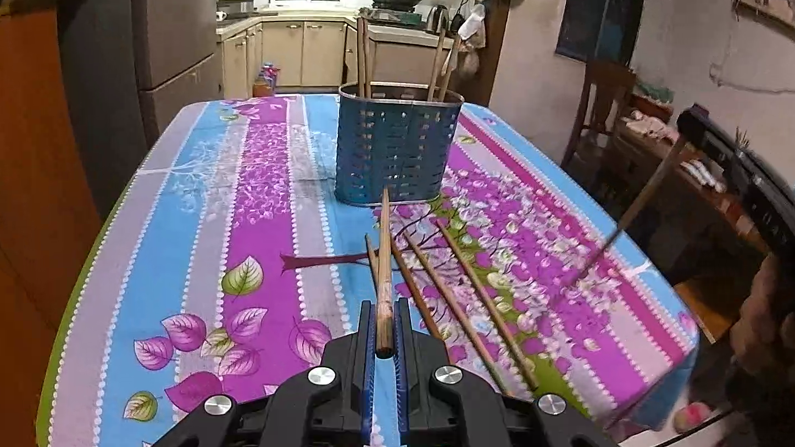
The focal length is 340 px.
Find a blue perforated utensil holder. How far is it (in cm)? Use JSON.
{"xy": [394, 137], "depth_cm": 38.4}
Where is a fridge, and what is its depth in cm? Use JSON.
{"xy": [128, 48], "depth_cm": 61.6}
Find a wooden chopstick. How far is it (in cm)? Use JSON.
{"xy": [525, 365], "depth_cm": 26.9}
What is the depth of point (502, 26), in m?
1.397
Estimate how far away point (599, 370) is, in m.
0.267
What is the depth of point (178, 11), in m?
0.731
